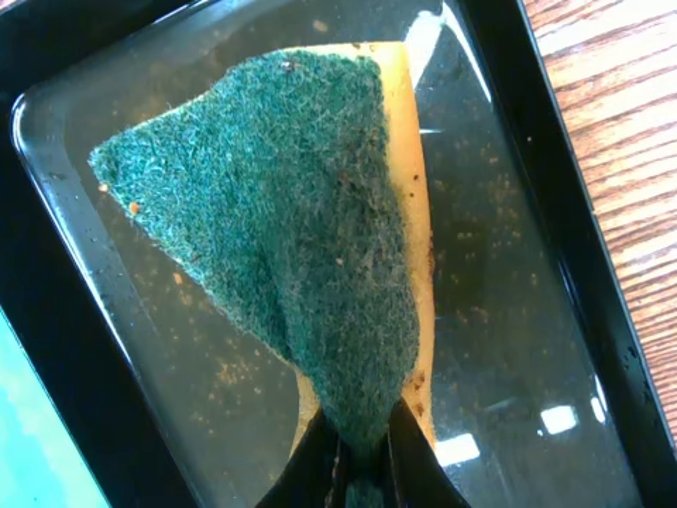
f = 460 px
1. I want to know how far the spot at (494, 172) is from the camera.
Maybe 16.0 centimeters.
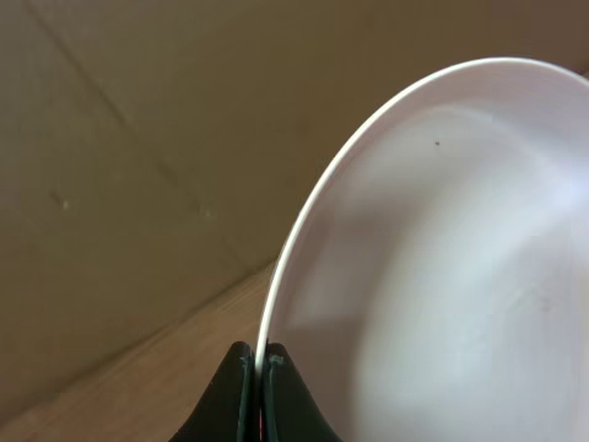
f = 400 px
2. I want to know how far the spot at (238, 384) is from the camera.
Maybe 7.1 centimeters.
